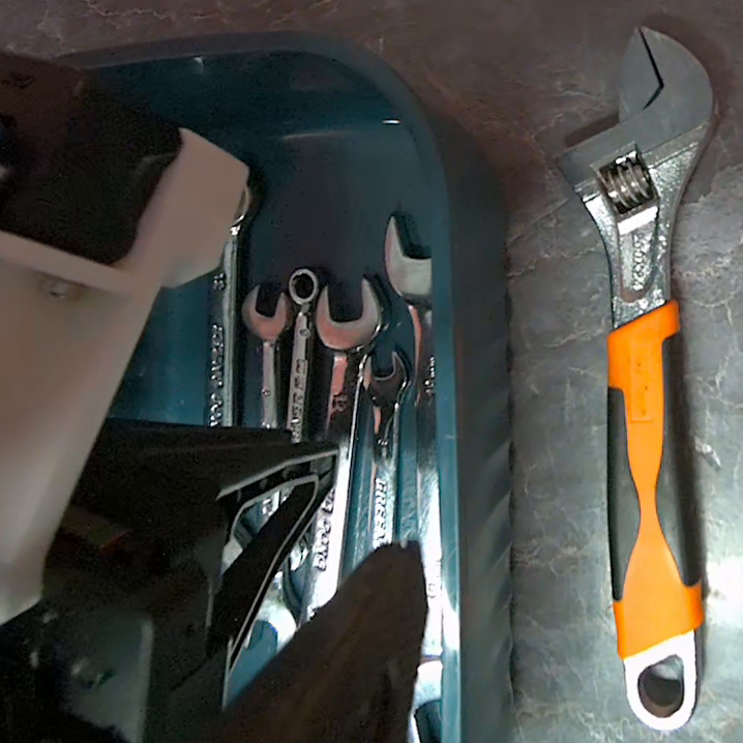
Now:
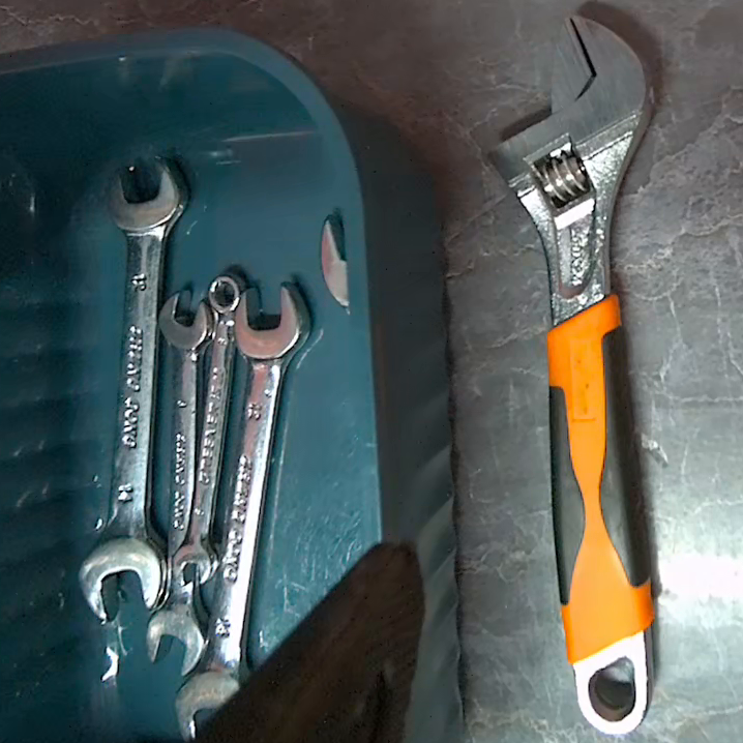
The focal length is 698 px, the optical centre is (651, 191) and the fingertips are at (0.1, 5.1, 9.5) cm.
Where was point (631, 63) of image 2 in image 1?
[698, 75]
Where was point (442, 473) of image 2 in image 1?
[502, 468]
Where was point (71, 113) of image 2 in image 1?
[150, 104]
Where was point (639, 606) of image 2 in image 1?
[690, 606]
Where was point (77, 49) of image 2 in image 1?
[161, 43]
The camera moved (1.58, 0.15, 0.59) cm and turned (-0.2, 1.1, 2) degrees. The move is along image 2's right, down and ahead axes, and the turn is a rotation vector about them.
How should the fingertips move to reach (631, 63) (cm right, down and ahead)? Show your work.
In image 1: (698, 75)
Lens distortion: small
Without the rotation = (698, 75) rotated by (0.2, -1.1, -2) degrees = (680, 71)
Shift in x = 680 - 631 = 49 px
Pixels from centre = 680 - 651 = 29 px
Depth = (focal length * move right - pixels from centre * move ahead) / shift = (698 * 1.58 - 29 * 0.59) / 49 = (1102.84 - 17.11) / 49 = 1085.73 / 49 = 22.2 cm
Right of the camera ≈ -0.6 cm
Down from the camera ≈ -3.7 cm
Offset = (right, down, depth) - fingertips = (-0.6, -3.7, 22.2) - (0.1, 5.1, 9.5) = (-0.7, -8.8, 12.7) cm
Between the fingers? no
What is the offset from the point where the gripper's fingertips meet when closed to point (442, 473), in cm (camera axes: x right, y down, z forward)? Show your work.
In image 1: (502, 468)
Lens distortion: small
Without the rotation = (502, 468) rotated by (0.2, -1.1, -2) degrees = (498, 472)
Shift in x = 498 - 442 = 56 px
Pixels from centre = 498 - 651 = -153 px
Depth = (focal length * move right - pixels from centre * move ahead) / shift = (698 * 1.58 - (-153) * 0.59) / 56 = (1102.84 - (-90.27)) / 56 = 1193.11 / 56 = 21.3 cm
Right of the camera ≈ -6.4 cm
Down from the camera ≈ 8.0 cm
Offset = (right, down, depth) - fingertips = (-6.4, 8.0, 21.3) - (0.1, 5.1, 9.5) = (-6.5, 2.9, 11.8) cm
Between the fingers? no
